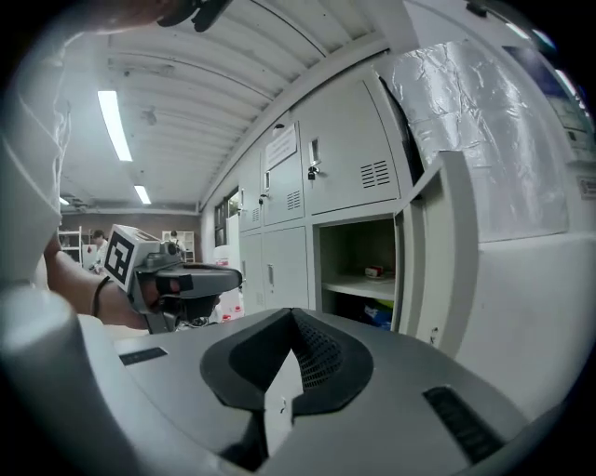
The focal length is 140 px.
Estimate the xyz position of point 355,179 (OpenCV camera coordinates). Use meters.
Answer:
(0.156, -0.157, 0.350)

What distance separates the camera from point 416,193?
5.11 inches

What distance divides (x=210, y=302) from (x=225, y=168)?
262.9cm

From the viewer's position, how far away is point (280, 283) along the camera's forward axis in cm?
58.2

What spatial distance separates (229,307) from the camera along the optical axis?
1674 millimetres

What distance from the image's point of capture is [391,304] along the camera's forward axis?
19.69 inches

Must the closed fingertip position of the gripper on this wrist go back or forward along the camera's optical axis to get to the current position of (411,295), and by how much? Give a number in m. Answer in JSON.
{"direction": "forward", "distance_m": 0.054}

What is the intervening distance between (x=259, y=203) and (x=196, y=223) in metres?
4.434

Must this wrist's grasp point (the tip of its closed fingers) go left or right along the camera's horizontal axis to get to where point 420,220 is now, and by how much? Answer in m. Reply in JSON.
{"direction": "right", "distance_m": 0.168}

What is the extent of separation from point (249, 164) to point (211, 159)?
6.752 ft

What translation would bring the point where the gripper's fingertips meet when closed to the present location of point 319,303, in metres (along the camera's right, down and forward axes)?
(0.085, 0.176, 0.354)

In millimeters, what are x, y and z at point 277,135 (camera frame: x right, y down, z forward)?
(-94, -498, 592)

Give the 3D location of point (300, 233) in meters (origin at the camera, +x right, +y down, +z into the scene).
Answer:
(0.010, -0.014, 0.502)

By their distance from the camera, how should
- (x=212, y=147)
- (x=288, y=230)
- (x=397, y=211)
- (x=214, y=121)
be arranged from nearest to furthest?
(x=397, y=211)
(x=288, y=230)
(x=214, y=121)
(x=212, y=147)

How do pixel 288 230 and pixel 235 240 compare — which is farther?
pixel 235 240

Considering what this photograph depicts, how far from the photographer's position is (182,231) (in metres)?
3.634

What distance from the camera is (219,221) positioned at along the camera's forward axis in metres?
3.631

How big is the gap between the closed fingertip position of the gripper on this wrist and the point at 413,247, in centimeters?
17.7

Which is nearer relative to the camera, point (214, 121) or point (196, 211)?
point (214, 121)

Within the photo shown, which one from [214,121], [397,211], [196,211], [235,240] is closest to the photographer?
[397,211]

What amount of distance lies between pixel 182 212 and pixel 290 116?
4.241 metres

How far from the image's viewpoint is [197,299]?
175 millimetres

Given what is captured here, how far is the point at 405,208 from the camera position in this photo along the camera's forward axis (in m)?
0.184

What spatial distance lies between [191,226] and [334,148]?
4.832 m

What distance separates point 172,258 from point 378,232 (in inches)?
29.43

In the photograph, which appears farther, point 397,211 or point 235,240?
point 235,240

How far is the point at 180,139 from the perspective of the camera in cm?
145.9
